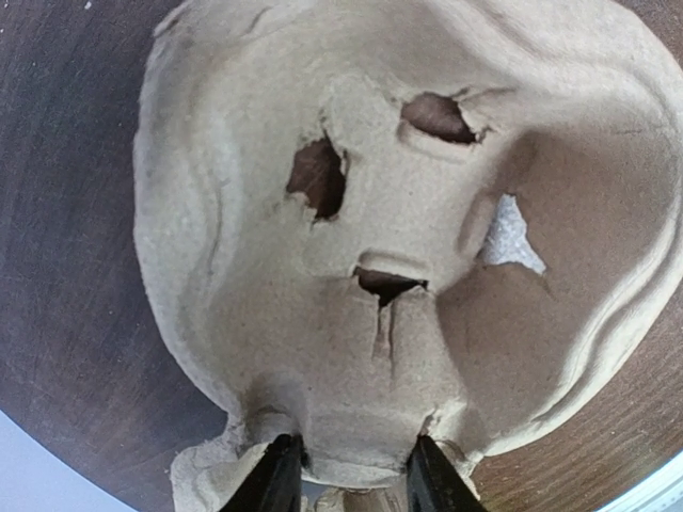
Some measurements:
**Question:** Tell me if the spot at pixel 575,249 is nearer to the camera than 9.4 cm.
**Answer:** yep

**Question:** I'm trying to tell which is farther from the camera, the spot at pixel 637,436 or the spot at pixel 425,237. Answer in a sentence.
**Answer:** I think the spot at pixel 637,436.

**Question:** Please compute the straight-line distance between the spot at pixel 575,249 and the spot at pixel 637,436. Answer in a sentence.
**Answer:** That's roughly 18.0 cm.

**Question:** distance camera the spot at pixel 265,346
Tell me briefly.
**Answer:** Looks like 8.2 cm.

**Question:** What is the direct line distance between the spot at pixel 479,94 and the spot at pixel 425,237? Tell me briefly.
**Answer:** Approximately 4.1 cm.

